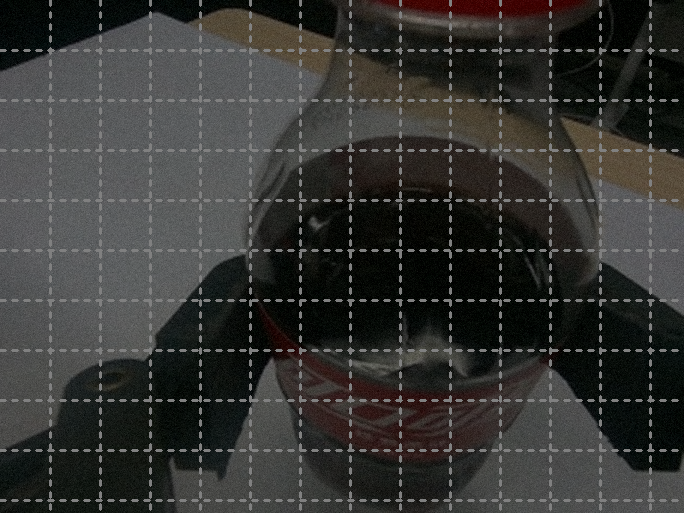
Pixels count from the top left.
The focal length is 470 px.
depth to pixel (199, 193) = 0.29 meters
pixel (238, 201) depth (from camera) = 0.28 meters
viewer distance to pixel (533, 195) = 0.07 meters
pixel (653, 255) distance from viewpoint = 0.25 meters
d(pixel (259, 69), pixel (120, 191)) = 0.17 meters
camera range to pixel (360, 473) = 0.09 meters
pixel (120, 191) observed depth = 0.29 meters
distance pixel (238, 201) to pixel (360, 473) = 0.22 meters
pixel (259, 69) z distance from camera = 0.39 meters
